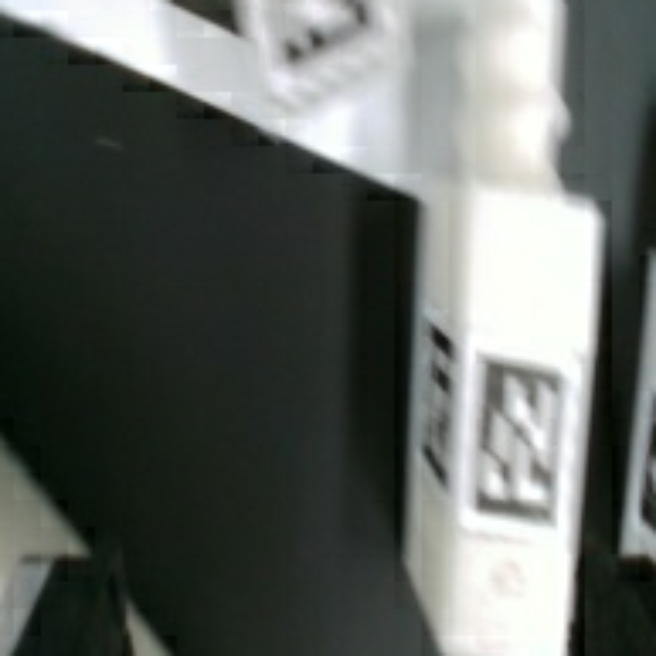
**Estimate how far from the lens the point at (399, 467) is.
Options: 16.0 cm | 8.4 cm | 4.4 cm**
16.0 cm

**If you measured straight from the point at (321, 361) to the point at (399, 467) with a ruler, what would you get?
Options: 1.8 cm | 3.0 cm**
3.0 cm

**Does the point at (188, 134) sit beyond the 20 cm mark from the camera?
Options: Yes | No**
No

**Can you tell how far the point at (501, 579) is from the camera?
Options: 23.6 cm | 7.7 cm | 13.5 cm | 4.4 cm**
13.5 cm

